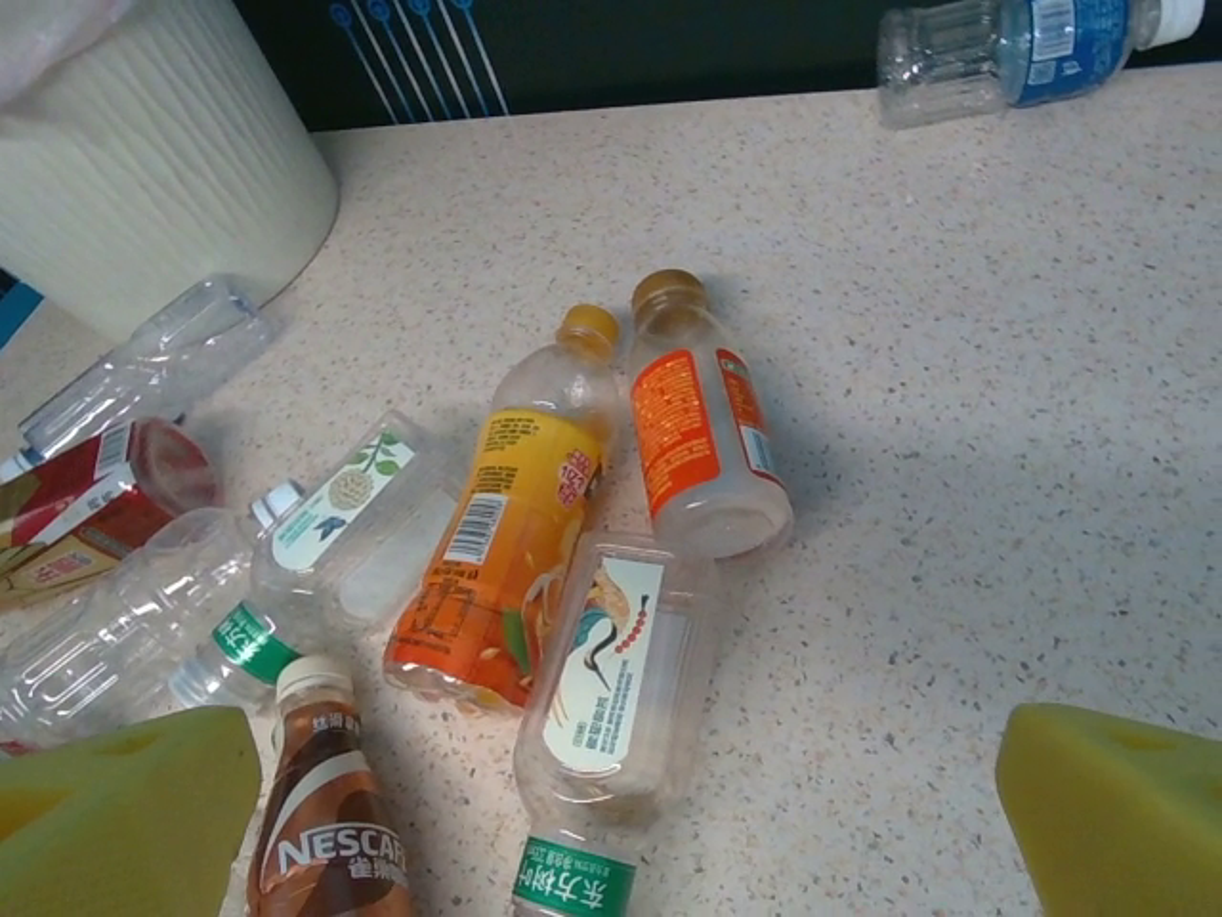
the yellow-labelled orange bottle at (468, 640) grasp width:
2.1 inches
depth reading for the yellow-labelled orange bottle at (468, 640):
11.1 inches
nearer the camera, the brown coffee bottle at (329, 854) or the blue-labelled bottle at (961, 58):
the brown coffee bottle
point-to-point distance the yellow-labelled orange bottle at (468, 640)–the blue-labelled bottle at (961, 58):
16.1 inches
